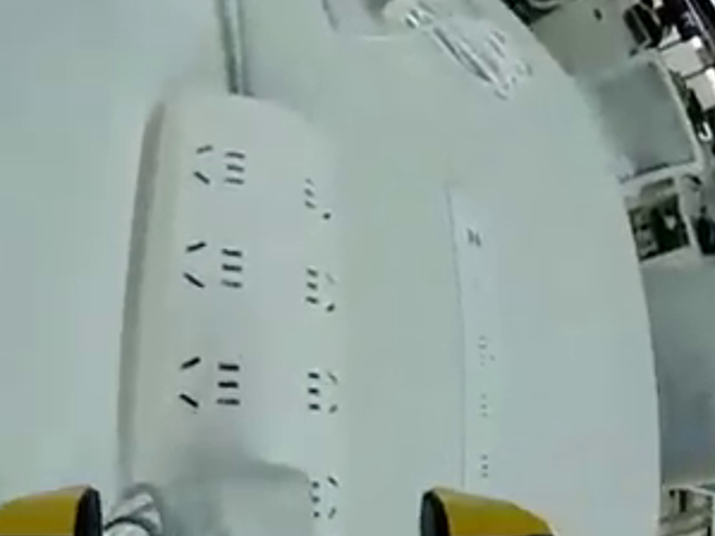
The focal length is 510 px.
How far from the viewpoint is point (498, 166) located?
46.2 centimetres

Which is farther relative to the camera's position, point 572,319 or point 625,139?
point 625,139

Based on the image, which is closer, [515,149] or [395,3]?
[395,3]

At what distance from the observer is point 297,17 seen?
0.32 m

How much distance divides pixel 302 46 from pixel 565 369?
36.6 centimetres

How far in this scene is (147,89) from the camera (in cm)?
22.1

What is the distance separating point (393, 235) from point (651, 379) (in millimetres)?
633

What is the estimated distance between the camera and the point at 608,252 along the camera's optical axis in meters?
0.66

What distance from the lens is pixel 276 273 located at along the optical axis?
0.20m

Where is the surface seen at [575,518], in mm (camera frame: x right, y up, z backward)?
(221, -234, -414)

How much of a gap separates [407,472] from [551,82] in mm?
664

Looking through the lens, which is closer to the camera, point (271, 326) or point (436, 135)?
point (271, 326)

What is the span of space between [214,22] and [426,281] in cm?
20.8

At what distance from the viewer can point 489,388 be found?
349 millimetres

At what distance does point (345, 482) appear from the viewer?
0.24m

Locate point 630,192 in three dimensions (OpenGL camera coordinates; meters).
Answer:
(1.034, 0.277, -1.686)

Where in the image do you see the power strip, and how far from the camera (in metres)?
[237, 317], 0.186 metres

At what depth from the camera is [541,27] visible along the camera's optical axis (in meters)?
2.63
